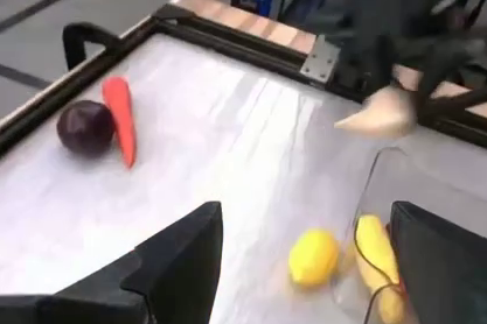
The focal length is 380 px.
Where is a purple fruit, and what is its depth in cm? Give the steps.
Location: (85, 126)
Endpoints: (77, 153), (94, 102)
Size in pixels = sqrt((94 - 77)^2 + (153 - 102)^2) = 54 px
True size ≈ 6.5 cm
Distance = focal length * true size / size in pixels = 380 * 6.5 / 54 = 45.7 cm
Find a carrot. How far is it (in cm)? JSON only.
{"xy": [117, 93], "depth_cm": 52.1}
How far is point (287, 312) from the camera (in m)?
0.391
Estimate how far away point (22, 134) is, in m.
0.474
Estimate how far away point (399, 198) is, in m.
0.535
